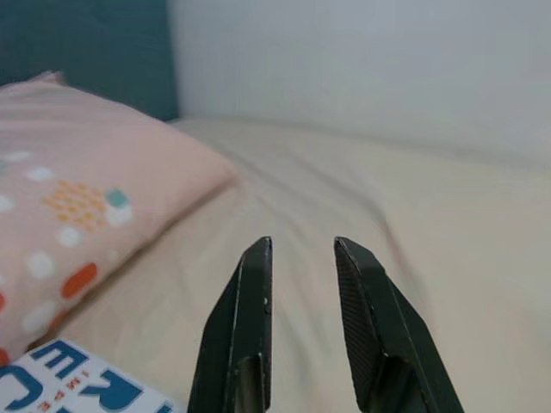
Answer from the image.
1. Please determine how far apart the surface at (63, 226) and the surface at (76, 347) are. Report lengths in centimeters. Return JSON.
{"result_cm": 10.8}
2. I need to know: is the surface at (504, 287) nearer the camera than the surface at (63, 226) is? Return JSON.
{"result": false}
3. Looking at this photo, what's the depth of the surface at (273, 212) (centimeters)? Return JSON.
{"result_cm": 53.7}
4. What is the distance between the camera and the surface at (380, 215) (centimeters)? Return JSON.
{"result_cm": 52.7}
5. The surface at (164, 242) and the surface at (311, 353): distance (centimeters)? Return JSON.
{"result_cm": 24.8}
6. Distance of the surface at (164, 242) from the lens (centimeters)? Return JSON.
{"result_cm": 46.3}
